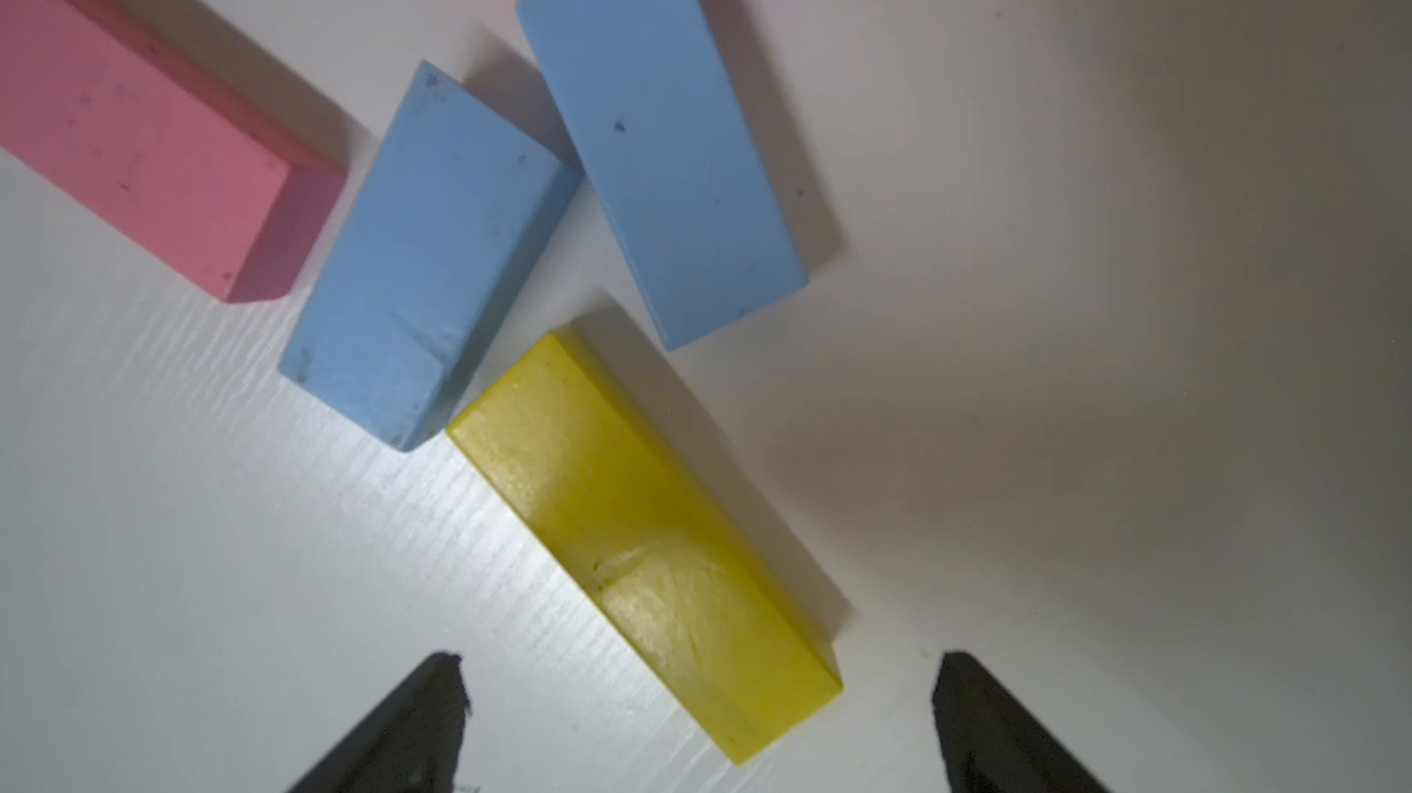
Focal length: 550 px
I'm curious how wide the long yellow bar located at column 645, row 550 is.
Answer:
3.2 cm.
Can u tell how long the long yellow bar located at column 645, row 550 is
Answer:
9.0 cm.
